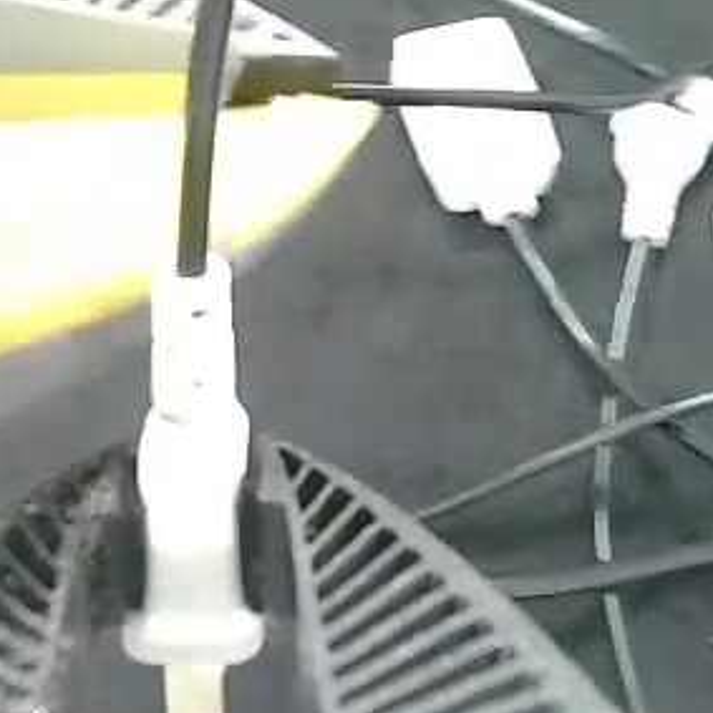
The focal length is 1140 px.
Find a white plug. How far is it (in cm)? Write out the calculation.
Pixel: (661, 139)
Opposite edges: (620, 224), (672, 109)
Apparent size = √((672 - 620)² + (224 - 109)²) = 126 px
Physical size ≈ 3.4 cm
Depth = focal length × physical size / apparent size = 1140 × 3.4 / 126 = 30.8 cm
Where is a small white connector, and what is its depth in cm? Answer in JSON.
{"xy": [190, 628], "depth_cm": 11.6}
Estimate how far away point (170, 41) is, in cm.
14.2
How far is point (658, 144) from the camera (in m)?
0.289
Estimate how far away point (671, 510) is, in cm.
25.0
